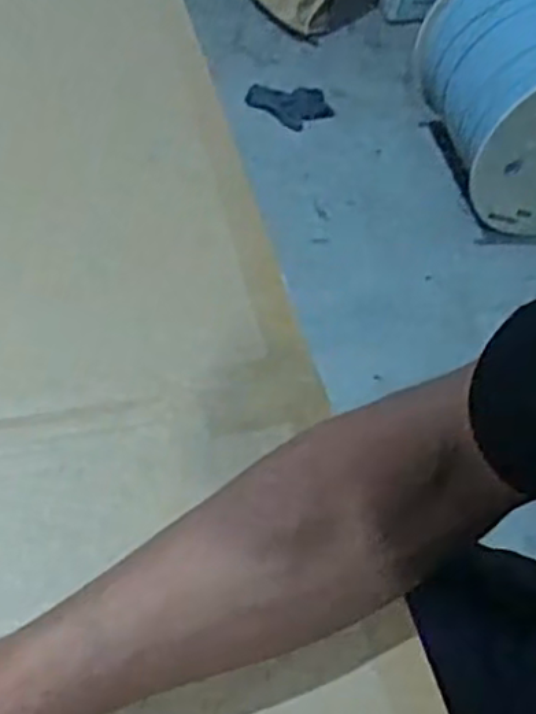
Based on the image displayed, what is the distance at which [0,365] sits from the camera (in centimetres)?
49.1

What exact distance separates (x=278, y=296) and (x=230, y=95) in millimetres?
1326

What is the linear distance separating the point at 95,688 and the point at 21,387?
195mm

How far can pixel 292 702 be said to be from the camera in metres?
0.395

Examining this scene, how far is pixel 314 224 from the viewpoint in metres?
1.652

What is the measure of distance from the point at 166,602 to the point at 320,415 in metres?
0.168

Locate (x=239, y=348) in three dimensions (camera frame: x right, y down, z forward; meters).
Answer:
(-0.017, -0.004, 0.522)

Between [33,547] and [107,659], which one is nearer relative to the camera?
[107,659]

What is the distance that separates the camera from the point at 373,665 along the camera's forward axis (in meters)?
0.409

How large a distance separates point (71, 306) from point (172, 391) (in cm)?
8.6

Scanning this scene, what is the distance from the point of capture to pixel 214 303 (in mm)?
548

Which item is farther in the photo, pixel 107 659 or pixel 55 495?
pixel 55 495

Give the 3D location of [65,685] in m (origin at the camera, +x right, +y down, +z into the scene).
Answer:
(-0.077, 0.125, 0.333)

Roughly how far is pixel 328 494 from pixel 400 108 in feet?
5.222

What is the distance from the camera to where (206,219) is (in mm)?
586

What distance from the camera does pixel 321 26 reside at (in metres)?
1.990

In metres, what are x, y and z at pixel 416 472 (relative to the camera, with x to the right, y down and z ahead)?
(0.063, 0.050, 0.399)

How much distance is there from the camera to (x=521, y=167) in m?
1.599

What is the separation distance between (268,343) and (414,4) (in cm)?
166.0

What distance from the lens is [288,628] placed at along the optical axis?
0.380 m
